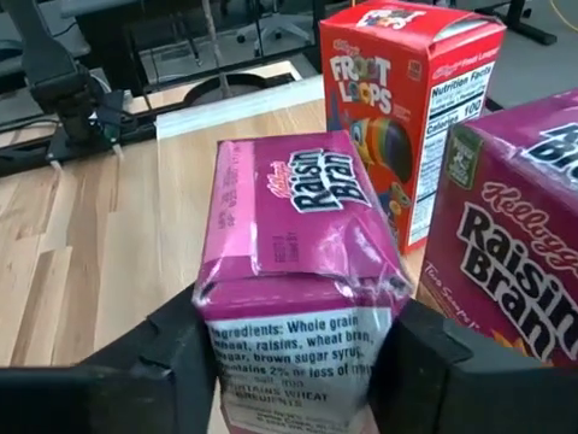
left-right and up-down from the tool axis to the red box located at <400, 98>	6 centimeters to the right and 4 centimeters up
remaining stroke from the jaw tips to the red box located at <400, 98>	9 centimeters
